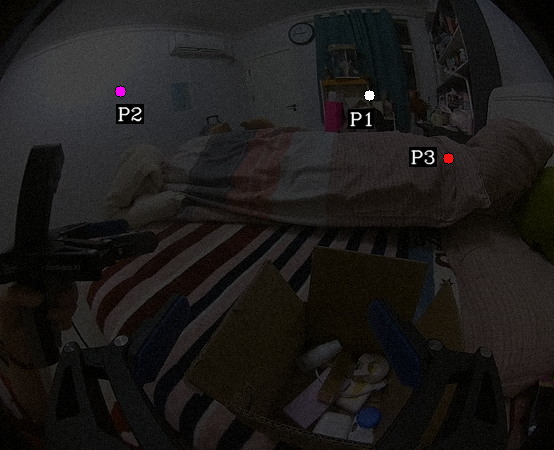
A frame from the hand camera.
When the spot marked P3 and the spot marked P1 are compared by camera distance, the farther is the spot marked P1.
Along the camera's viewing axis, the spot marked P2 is 1.5 m out.
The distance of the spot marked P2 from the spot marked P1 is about 2.9 m.
